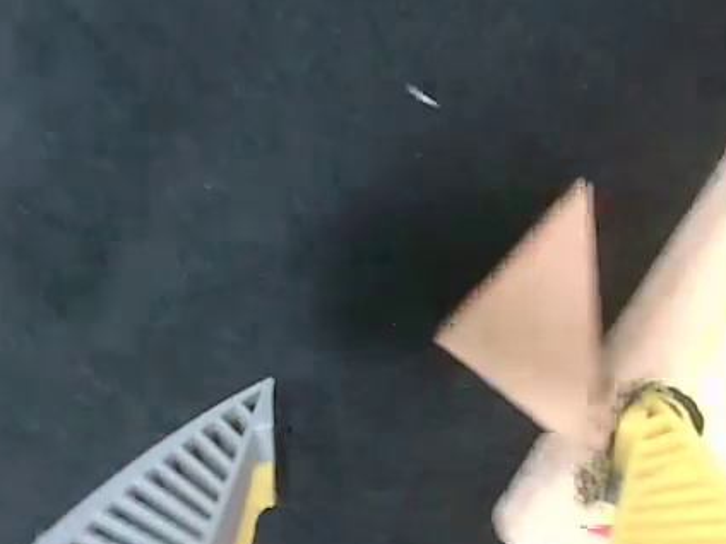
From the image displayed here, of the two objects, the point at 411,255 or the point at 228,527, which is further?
the point at 411,255

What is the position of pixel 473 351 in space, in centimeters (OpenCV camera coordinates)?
(1.8, 1.3, 12.7)

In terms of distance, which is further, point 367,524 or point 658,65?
point 367,524

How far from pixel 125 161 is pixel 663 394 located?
90 millimetres

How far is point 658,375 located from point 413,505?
0.051 meters

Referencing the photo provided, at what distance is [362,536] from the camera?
0.152 m

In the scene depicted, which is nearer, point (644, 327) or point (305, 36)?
point (305, 36)

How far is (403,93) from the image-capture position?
0.374 feet

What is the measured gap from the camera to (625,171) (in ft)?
0.397

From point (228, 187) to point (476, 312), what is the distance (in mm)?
44

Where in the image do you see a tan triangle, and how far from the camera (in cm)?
[536,315], 12.3 cm

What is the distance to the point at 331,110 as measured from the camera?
4.50 inches

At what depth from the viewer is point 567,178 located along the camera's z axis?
12.1 centimetres

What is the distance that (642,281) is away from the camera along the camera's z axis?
5.10 inches

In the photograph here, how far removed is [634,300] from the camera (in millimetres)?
131

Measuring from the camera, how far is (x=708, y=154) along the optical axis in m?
0.120

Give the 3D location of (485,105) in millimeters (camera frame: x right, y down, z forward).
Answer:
(18, -24, 115)
